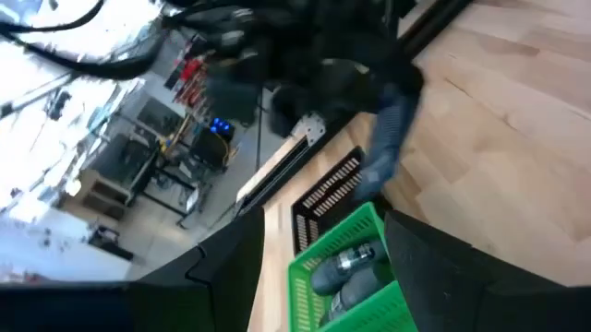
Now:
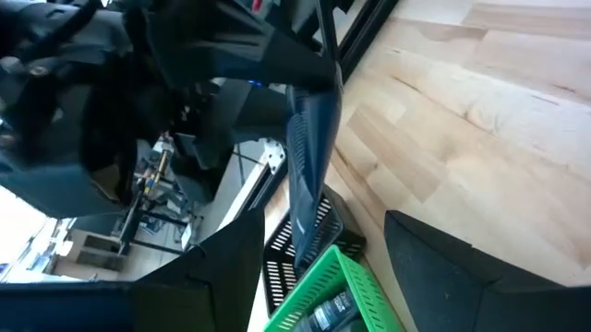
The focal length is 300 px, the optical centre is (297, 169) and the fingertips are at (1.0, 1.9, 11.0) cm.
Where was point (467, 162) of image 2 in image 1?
[497, 155]
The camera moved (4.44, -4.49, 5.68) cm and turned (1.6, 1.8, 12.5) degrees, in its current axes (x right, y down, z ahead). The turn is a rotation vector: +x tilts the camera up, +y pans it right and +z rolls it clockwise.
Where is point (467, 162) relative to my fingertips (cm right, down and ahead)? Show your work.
Match in image 1: (497, 155)
Lens distortion: small
With the camera's turn undone = (497, 155) rotated by (-1.6, -1.8, -12.5) degrees = (477, 123)
Shift in y = 123 - 162 = -39 px
Pixels from centre = 123 - 169 = -46 px
Depth = (focal length * move down - pixels from centre * move ahead) / shift = (300 * (-4.49) - (-46) * 5.68) / (-39) = (-1347 - (-261.28)) / (-39) = -1085.72 / (-39) = 27.8 cm
Right of the camera = (x - centre x) * depth / focal length = (467 - 297) * 27.8 / 300 = 15.8 cm
Down from the camera = (y - centre y) * depth / focal length = (162 - 169) * 27.8 / 300 = -0.6 cm
From the fingertips = (right, down, depth) - fingertips = (15.8, -0.6, 27.8) - (1.0, 1.9, 11.0) = (14.8, -2.5, 16.8) cm
Is that point where the fingertips would close? no
